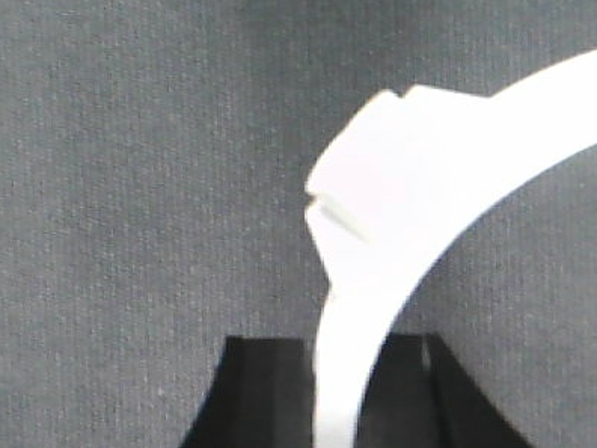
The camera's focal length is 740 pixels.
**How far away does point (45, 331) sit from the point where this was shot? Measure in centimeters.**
roughly 27.2cm

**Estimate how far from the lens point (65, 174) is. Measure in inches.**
roughly 10.5in

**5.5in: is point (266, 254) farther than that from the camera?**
yep

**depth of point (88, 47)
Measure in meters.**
roughly 0.263m

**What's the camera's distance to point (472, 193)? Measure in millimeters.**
roughly 97mm

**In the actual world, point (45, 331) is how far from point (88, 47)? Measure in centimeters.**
roughly 10.2cm

